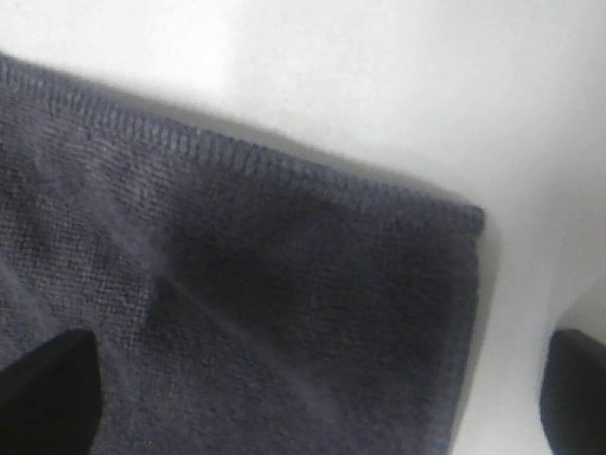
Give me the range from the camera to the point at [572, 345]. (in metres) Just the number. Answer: 0.108
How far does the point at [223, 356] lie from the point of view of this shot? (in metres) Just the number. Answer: 0.144
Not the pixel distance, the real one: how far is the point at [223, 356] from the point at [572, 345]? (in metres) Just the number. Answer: 0.078
